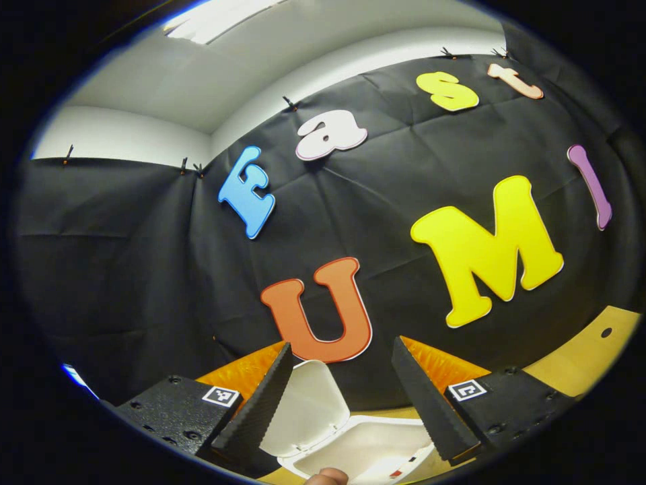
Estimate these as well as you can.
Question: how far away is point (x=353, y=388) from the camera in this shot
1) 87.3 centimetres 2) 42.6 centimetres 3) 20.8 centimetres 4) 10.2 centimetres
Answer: 2)

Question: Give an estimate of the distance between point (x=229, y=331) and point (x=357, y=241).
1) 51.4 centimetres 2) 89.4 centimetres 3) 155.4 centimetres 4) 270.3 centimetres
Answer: 1)

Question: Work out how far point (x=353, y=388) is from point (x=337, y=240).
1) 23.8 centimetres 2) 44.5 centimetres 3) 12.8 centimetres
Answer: 2)

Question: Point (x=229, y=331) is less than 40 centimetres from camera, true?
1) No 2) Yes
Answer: 1)

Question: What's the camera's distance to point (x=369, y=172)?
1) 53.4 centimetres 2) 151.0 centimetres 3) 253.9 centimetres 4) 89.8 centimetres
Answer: 1)

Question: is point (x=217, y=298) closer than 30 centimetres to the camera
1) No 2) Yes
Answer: 1)

